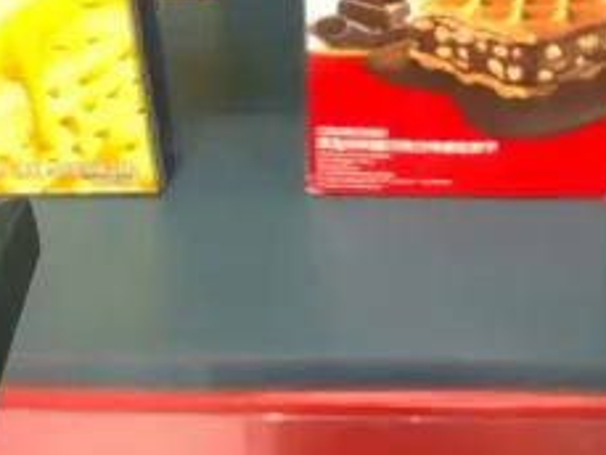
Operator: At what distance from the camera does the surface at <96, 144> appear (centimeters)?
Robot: 27.4cm.
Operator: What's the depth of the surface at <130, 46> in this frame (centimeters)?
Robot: 25.3cm.
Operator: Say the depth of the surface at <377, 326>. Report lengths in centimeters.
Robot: 23.0cm.
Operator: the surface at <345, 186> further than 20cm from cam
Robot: Yes.
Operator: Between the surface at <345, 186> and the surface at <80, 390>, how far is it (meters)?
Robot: 0.107m.
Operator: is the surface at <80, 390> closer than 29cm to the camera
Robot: Yes.
